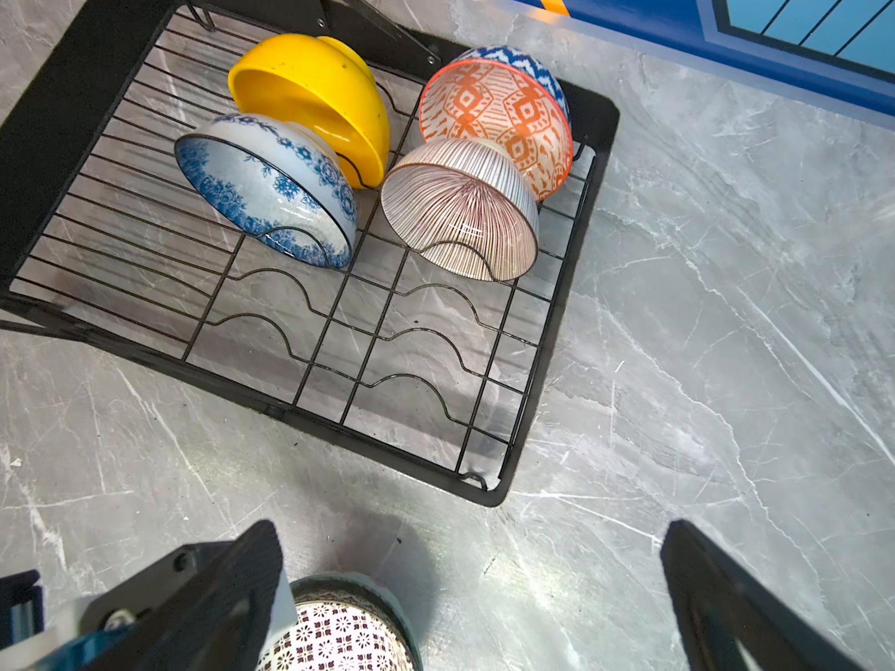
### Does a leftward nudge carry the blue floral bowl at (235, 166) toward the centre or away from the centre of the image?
away from the centre

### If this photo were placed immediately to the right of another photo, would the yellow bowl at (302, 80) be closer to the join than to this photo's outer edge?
yes

